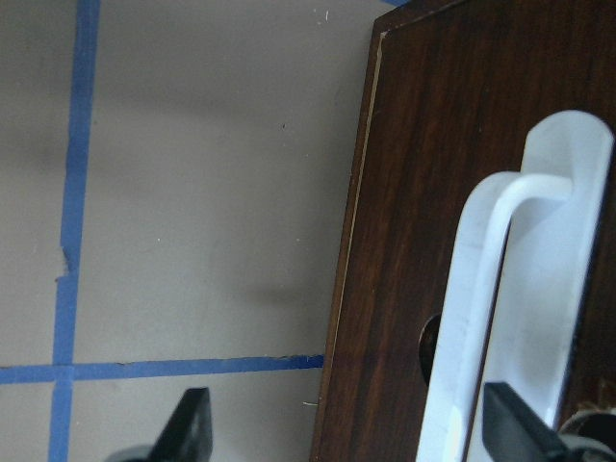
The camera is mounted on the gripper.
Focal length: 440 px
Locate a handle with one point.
column 482, row 318
